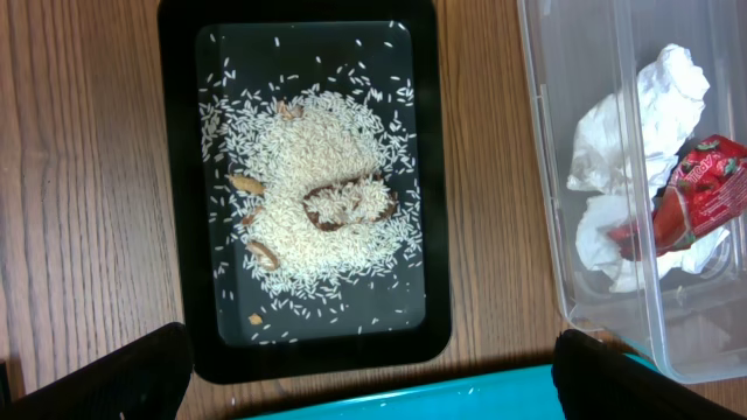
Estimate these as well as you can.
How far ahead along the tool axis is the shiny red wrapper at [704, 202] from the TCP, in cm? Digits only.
20.5
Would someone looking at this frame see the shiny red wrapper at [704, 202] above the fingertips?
Yes.
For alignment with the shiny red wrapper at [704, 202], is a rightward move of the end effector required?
Yes.
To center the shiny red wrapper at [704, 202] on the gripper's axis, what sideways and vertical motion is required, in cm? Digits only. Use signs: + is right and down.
26.5, 5.4
